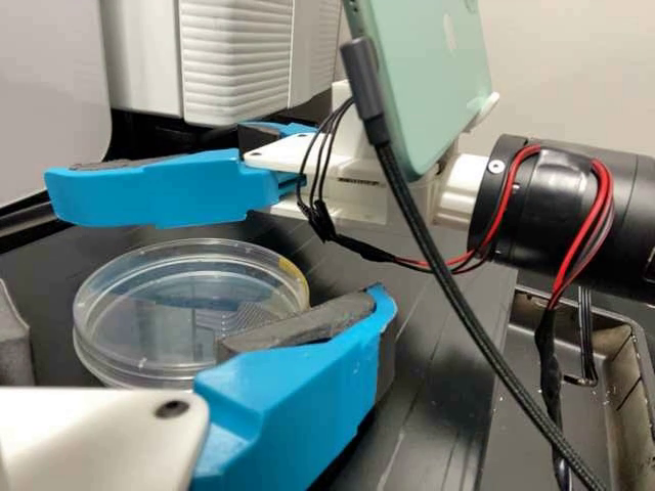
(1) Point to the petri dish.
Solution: (190, 307)
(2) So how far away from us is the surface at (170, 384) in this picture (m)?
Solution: 0.152 meters
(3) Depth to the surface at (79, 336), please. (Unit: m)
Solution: 0.160 meters
